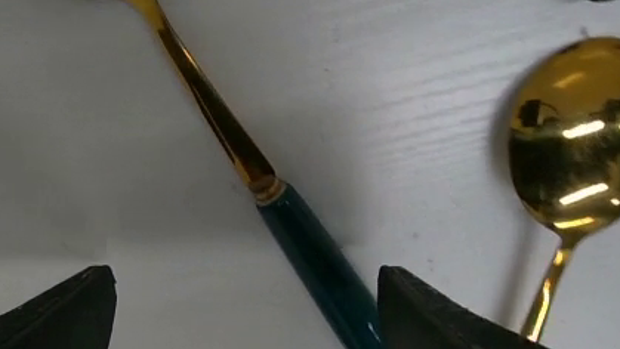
Fingertips to the green handle at (330, 280), what's the distance?
(A) 0.045 m
(B) 0.025 m

B

Please say distance from gripper finger tip until the gold spoon at (594, 111).
(A) 0.040 m
(B) 0.061 m
(C) 0.094 m
(D) 0.026 m

C

